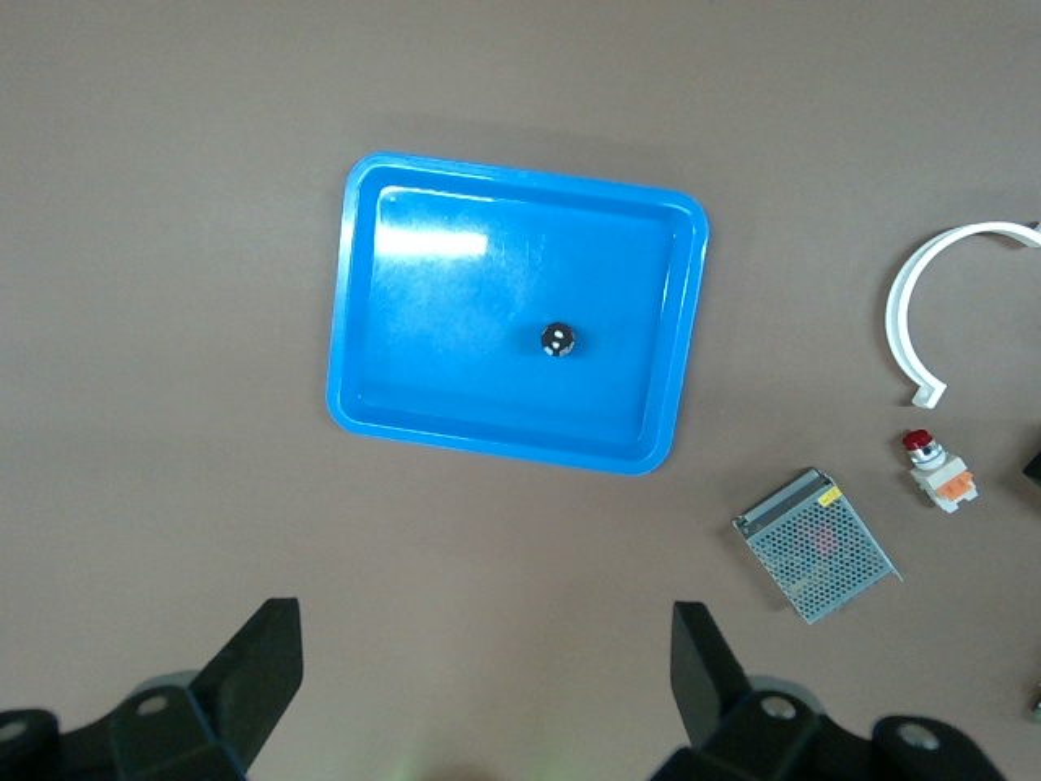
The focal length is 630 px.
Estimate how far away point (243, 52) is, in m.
0.581
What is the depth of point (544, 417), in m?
0.624
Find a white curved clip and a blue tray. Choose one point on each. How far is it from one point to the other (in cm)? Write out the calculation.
White curved clip: at (931, 386), depth ≈ 58.5 cm
Blue tray: at (464, 256), depth ≈ 60.3 cm
Difference in the image plane ≈ 45.5 cm
Depth difference = 60.3 - 58.5 = 1.8 cm
Distance = sqrt(difference in the image plane^2 + depth difference^2) = sqrt(45.5^2 + 1.8^2) = 45.5 cm
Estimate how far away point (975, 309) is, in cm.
59.6
